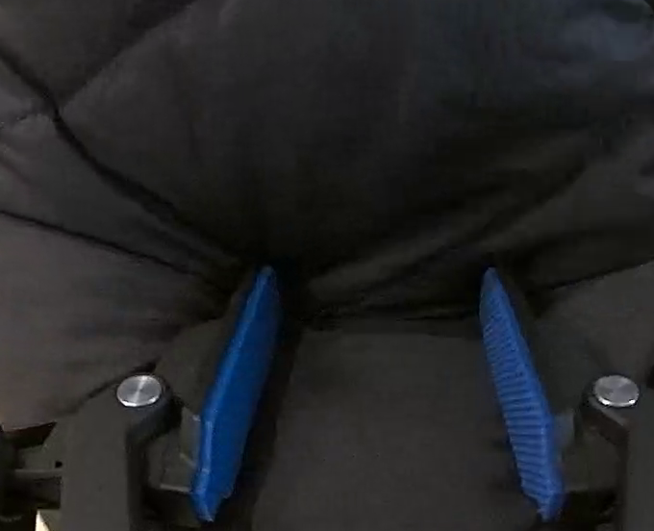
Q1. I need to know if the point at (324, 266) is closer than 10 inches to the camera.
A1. Yes

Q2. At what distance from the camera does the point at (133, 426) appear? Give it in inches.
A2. 3

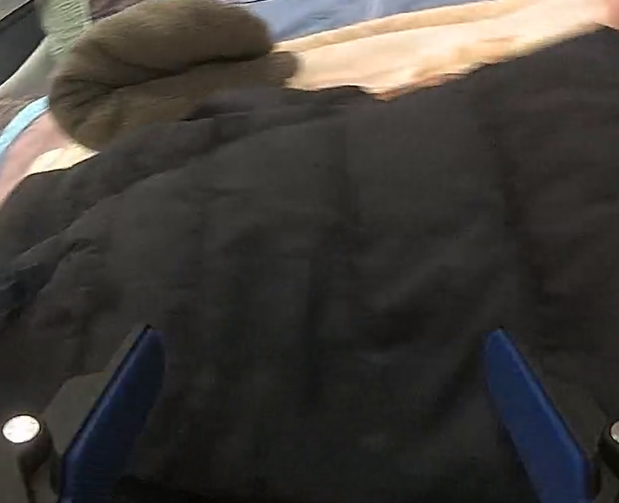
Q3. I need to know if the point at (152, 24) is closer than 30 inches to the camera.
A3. Yes

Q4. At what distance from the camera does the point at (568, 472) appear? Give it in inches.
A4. 3

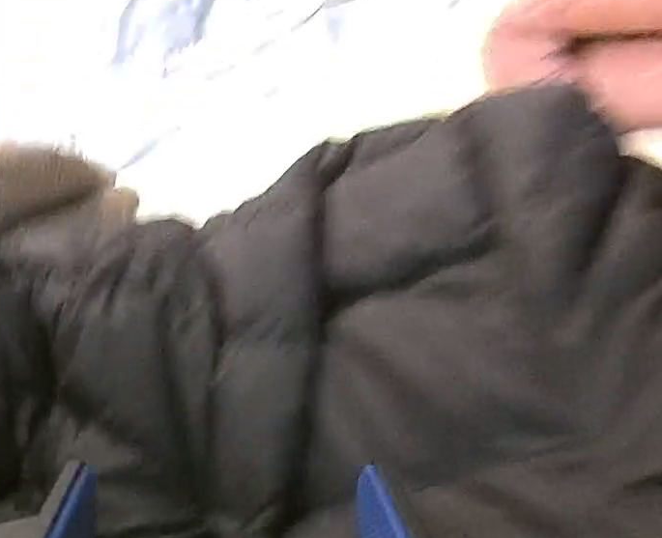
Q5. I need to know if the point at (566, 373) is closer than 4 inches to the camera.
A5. No

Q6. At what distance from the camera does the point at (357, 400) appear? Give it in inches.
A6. 6

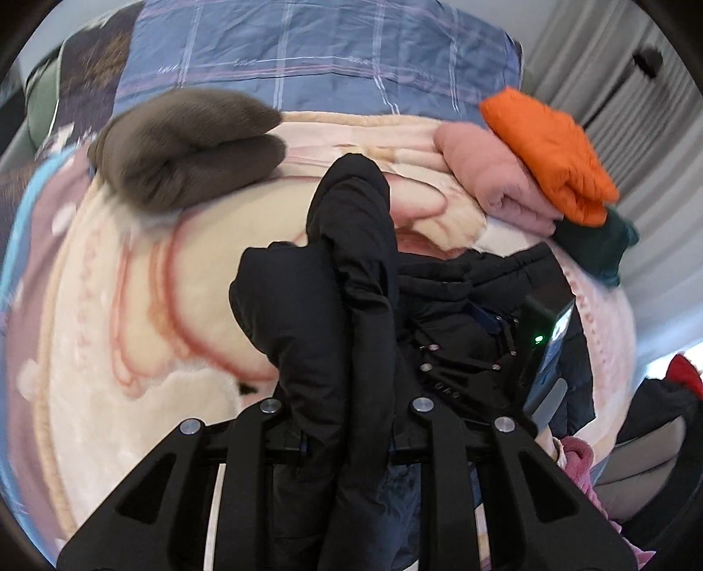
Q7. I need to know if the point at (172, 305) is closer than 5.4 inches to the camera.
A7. No

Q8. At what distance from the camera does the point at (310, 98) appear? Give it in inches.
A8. 24

